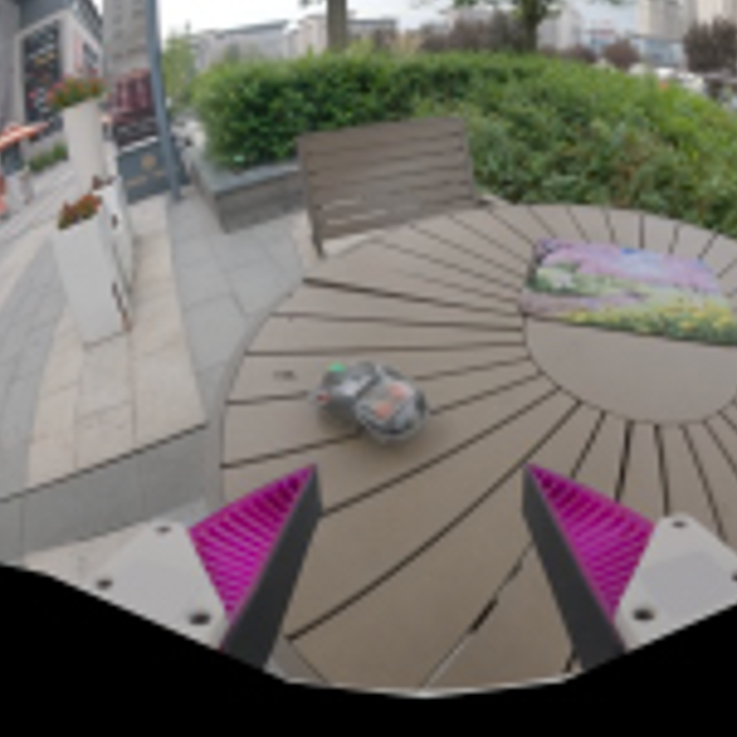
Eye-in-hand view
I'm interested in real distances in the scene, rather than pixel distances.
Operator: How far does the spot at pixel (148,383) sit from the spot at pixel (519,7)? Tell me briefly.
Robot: Approximately 601.5 centimeters.
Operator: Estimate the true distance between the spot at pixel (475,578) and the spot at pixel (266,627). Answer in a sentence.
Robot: I'd say 17.7 centimeters.
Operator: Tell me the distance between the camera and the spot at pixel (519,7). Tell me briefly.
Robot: About 386.5 centimeters from the camera.
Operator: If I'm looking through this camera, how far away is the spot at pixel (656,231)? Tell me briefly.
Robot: Roughly 56.4 centimeters from the viewpoint.
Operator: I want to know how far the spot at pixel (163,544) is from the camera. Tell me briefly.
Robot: Close to 9.4 centimeters.
